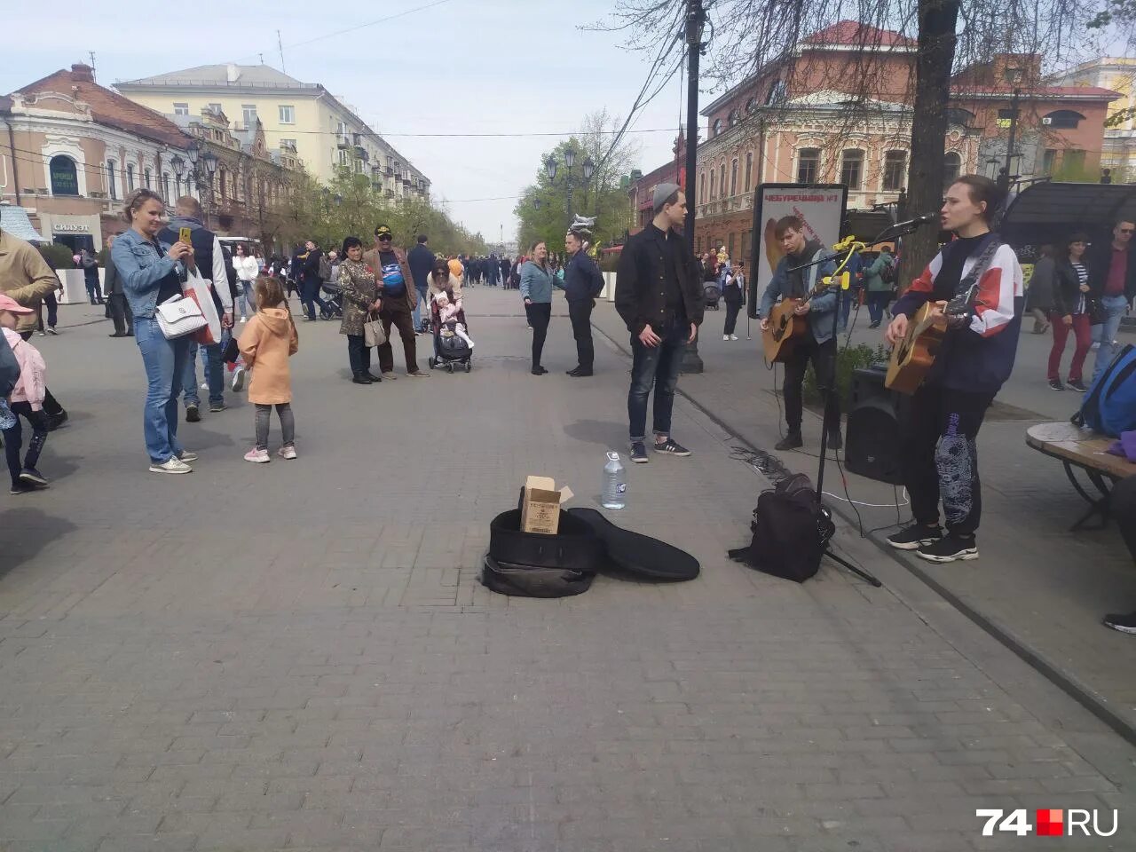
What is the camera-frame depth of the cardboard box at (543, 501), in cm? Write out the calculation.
Opposite edges: (546, 477), (546, 535)
True size across the line of sight ≈ 31.6 cm
Size in the image = 535 − 477 = 58 px
Focal length ≈ 840 px
Depth = focal length × true size / size in the image = 840 × 31.6 / 58 = 457.7 cm
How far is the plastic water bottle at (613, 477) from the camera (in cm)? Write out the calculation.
Opposite edges: (616, 451), (612, 509)
True size across the line of sight ≈ 40.4 cm
Size in the image = √((616 − 612)² + (509 − 451)²) = 58 px
Depth = focal length × true size / size in the image = 840 × 40.4 / 58 = 585.1 cm
